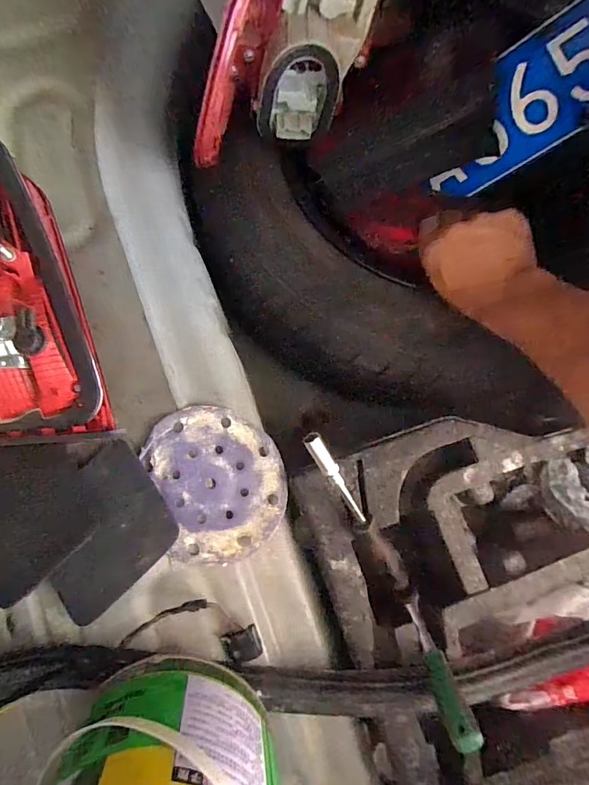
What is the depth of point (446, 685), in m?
0.332
